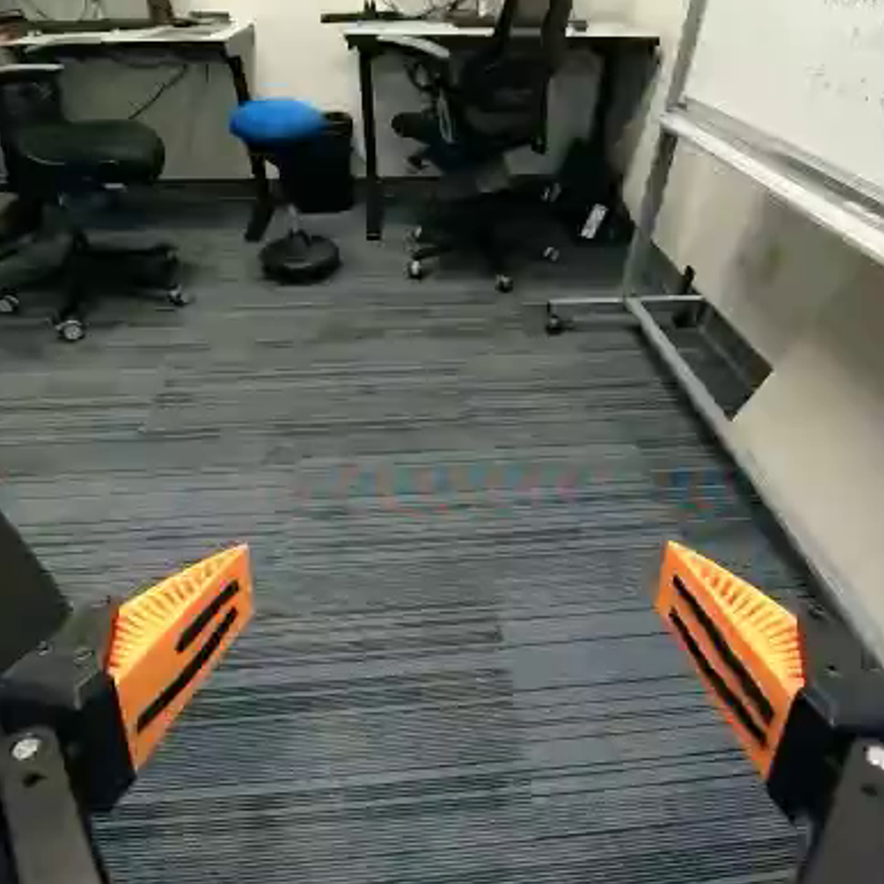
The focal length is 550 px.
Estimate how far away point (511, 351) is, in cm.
185.6
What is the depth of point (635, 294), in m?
1.922
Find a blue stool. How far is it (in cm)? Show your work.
Pixel: (287, 131)
Endpoints: (290, 99), (290, 282)
Span in the image = 282 - 99 = 183 px
Real span: about 64.4 cm
Depth = focal length * real span / span in the image = 550 * 64.4 / 183 = 193.6 cm
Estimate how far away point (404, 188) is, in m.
3.019
